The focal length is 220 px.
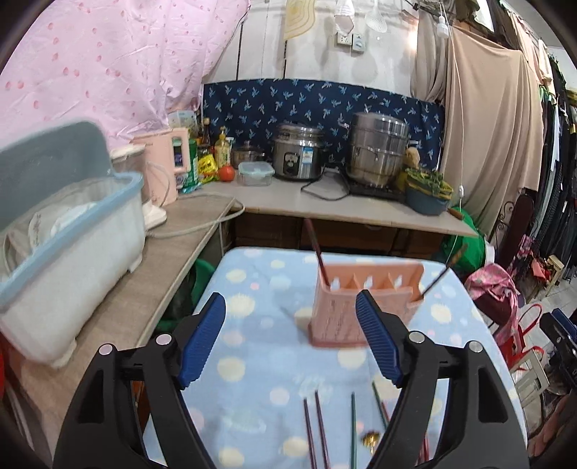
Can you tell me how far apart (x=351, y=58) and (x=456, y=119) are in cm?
71.1

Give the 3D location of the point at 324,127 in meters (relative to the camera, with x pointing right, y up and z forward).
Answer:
(0.198, 0.596, 1.127)

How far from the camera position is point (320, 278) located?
300 mm

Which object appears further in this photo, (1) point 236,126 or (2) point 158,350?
(1) point 236,126

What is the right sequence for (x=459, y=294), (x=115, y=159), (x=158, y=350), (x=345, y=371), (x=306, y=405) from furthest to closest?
(x=459, y=294) → (x=115, y=159) → (x=345, y=371) → (x=306, y=405) → (x=158, y=350)

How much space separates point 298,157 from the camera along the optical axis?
0.939 meters

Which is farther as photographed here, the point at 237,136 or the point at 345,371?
the point at 237,136

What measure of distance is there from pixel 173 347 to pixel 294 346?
0.325 m

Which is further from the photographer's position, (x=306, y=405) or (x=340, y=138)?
(x=340, y=138)

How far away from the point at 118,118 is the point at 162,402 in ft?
2.700

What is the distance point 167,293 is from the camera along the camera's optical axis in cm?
34.5

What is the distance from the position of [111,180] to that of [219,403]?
0.488 meters

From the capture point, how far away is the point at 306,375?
300 mm

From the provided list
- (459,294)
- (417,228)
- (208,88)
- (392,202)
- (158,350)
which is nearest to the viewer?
(158,350)

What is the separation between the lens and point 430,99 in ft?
3.157

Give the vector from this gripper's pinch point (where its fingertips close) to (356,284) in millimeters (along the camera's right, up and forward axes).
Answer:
(107, -46, 203)

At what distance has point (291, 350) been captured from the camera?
0.342 m

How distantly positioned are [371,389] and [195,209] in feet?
2.111

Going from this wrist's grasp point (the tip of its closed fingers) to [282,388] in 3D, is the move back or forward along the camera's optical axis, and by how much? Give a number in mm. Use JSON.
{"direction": "forward", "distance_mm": 149}

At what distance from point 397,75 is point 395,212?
3.128 ft

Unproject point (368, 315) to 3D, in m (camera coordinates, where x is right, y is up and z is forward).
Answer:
(0.037, -0.038, 0.096)

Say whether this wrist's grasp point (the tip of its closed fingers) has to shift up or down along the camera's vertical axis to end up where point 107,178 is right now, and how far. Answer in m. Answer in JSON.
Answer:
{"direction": "up", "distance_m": 0.160}

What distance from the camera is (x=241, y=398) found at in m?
0.258

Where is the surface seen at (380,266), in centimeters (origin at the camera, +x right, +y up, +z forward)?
(14.7, -5.3, 33.5)

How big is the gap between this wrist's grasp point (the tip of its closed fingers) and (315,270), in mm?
418

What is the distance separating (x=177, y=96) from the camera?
0.844 meters

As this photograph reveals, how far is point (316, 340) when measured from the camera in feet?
1.133
